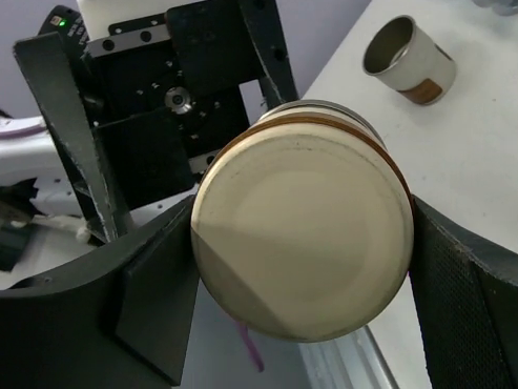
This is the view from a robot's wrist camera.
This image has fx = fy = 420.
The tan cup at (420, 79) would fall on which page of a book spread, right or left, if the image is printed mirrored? left
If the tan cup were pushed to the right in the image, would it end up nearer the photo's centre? no
